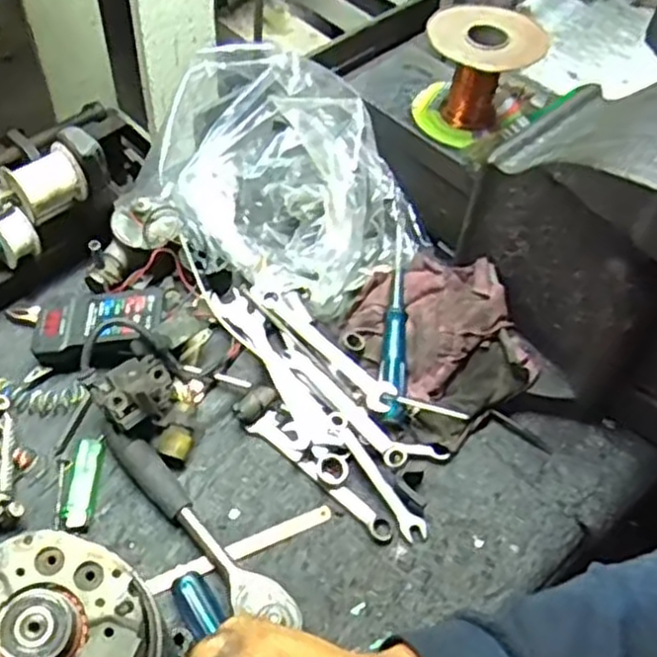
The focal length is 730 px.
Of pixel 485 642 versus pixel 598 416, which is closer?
pixel 485 642

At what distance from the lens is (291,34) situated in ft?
3.758

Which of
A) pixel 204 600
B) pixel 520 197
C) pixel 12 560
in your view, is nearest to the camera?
pixel 12 560

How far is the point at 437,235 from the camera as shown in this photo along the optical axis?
73.5cm

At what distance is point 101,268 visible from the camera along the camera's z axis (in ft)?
2.273

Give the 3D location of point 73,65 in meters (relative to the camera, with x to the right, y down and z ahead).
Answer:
(-0.394, -0.403, 1.143)

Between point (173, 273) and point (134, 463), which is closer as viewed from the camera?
point (134, 463)

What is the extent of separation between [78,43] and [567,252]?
865mm

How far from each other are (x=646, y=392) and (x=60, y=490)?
0.502 meters

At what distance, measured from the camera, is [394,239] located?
0.714 m

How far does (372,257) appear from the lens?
699 millimetres

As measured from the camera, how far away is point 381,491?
2.016 feet

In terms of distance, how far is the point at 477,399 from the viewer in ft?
2.153

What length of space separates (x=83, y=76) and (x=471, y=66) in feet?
2.485

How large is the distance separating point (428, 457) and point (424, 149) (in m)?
0.277

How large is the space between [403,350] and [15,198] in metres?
0.367

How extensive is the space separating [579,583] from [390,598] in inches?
11.01

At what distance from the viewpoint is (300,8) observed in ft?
4.877

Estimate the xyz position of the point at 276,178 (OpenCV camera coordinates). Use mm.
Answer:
(-57, -159, 796)

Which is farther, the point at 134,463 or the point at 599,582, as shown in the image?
the point at 134,463

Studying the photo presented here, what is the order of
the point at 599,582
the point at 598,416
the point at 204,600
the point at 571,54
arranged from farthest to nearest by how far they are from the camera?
the point at 571,54 → the point at 598,416 → the point at 204,600 → the point at 599,582

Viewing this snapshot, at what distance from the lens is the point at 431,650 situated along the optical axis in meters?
0.280

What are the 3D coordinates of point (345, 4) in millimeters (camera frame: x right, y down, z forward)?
(28, -589, 1399)
